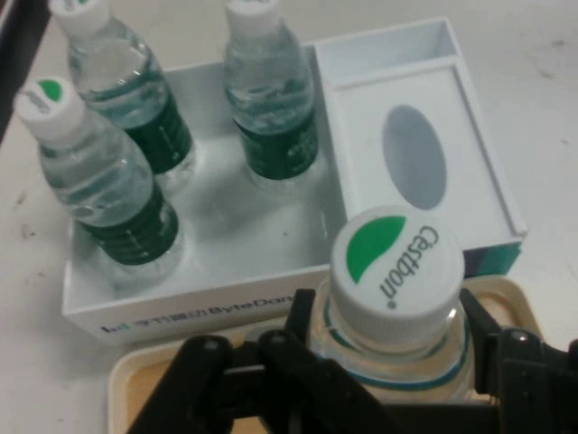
### To grasp the white cap located at (395, 269), what opening width is needed, in mm? A rough figure will do. Return JSON.
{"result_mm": 32}

### Tell me the distance from the camera to the white cap located at (395, 269). (Unit: mm) A rough figure will do. Return JSON.
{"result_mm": 136}

